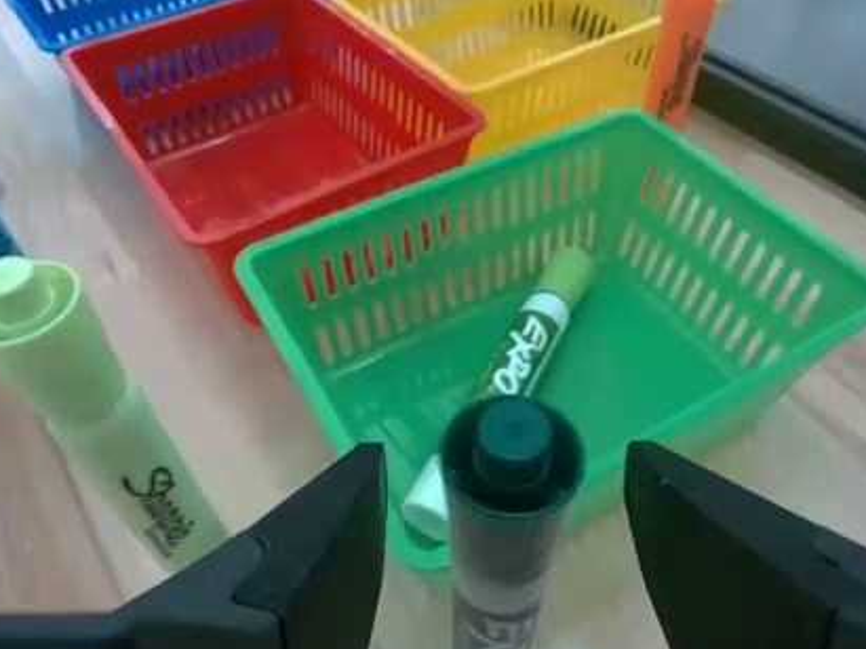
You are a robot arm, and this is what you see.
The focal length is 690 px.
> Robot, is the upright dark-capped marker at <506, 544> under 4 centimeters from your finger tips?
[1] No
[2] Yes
[2] Yes
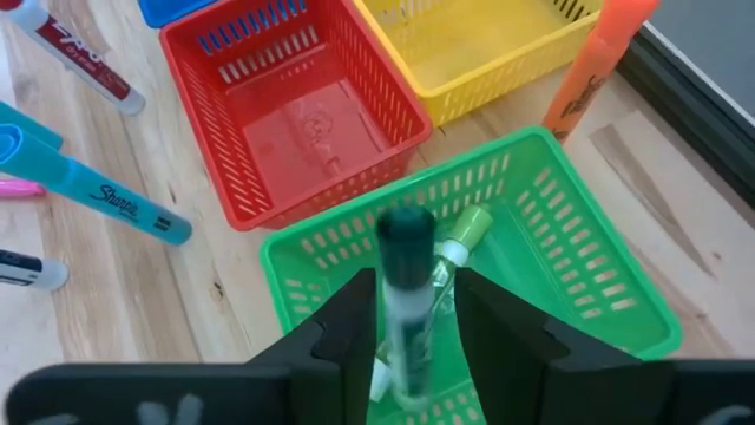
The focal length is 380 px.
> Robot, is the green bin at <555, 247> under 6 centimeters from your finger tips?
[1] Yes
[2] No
[2] No
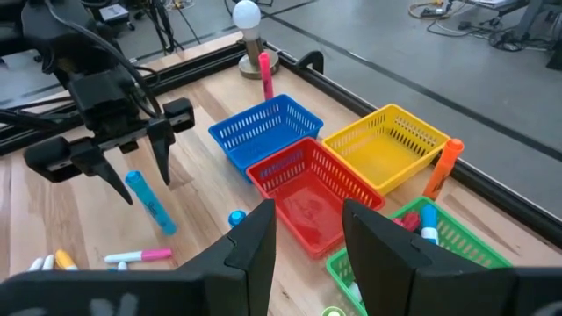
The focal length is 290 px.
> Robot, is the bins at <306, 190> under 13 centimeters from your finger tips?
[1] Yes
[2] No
[2] No
